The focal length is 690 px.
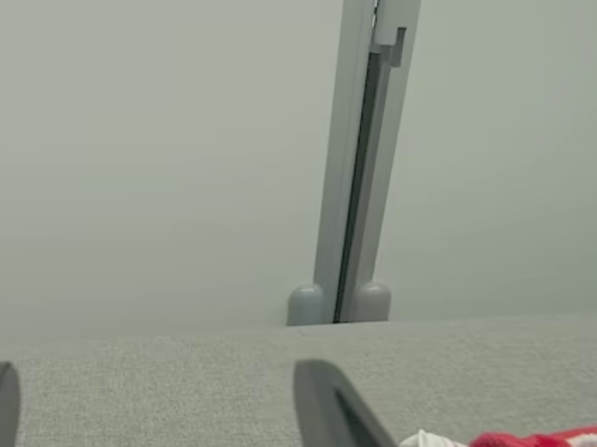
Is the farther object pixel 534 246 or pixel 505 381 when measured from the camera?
pixel 534 246

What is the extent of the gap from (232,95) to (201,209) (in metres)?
0.12

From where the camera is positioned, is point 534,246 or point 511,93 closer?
point 511,93

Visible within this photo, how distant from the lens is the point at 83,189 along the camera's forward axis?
685 millimetres

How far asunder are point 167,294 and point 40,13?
1.011 feet

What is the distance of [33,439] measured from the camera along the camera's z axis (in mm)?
310

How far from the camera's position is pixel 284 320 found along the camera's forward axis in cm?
79.6

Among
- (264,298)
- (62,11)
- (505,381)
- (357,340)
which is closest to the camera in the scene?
(505,381)

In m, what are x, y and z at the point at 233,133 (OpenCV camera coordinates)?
(-0.066, -0.087, 0.705)

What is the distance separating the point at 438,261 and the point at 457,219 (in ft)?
0.17

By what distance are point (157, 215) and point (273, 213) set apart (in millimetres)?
122

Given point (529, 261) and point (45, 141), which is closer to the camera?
point (45, 141)

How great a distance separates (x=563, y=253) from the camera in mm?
849

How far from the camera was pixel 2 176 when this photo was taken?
2.165ft

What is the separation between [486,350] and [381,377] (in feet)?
0.26

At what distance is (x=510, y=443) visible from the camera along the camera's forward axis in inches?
9.42

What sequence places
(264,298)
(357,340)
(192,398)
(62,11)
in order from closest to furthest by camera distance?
(192,398) → (357,340) → (62,11) → (264,298)

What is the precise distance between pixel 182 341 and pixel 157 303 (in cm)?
34.2

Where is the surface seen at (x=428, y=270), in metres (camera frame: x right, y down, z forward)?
(0.142, 0.055, 0.819)

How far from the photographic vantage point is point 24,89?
0.64m

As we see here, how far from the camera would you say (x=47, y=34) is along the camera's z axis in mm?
627

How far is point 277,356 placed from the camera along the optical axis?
1.339 feet

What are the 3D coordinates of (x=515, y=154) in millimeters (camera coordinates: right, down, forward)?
(219, -67, 786)
